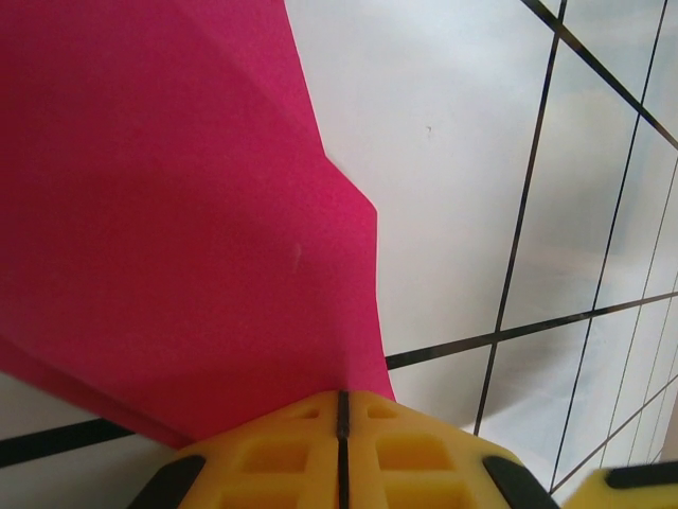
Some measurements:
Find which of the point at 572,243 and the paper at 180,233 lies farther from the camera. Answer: It's the point at 572,243.
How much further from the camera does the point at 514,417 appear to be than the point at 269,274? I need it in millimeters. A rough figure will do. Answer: Something like 95 millimeters.
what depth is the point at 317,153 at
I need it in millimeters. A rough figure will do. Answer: It's roughly 75 millimeters from the lens.
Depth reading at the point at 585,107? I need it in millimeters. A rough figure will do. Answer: Close to 154 millimeters.
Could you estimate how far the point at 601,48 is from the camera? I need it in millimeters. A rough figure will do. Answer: 153 millimeters from the camera.
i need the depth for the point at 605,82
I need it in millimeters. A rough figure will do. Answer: Close to 161 millimeters.
